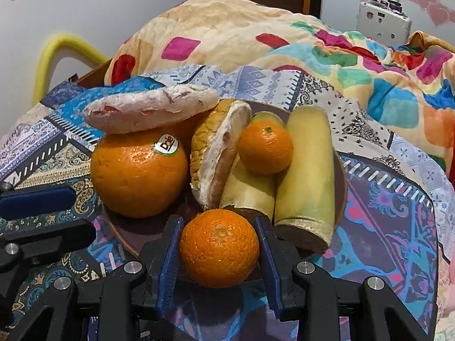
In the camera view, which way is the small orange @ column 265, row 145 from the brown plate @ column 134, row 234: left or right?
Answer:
right
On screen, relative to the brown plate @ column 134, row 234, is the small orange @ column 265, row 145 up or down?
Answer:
up
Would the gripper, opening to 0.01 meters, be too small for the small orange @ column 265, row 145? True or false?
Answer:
true
